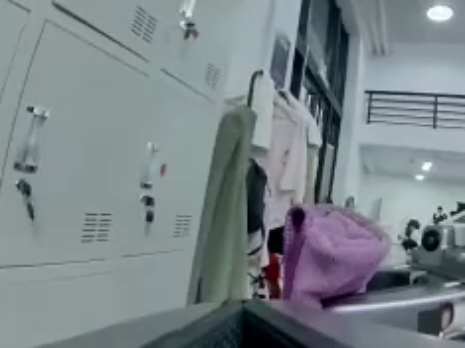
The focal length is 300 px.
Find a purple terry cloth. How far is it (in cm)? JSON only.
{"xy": [333, 252], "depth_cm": 14.9}
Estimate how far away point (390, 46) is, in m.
6.247
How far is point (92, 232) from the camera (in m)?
0.571
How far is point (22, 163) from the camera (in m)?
0.434
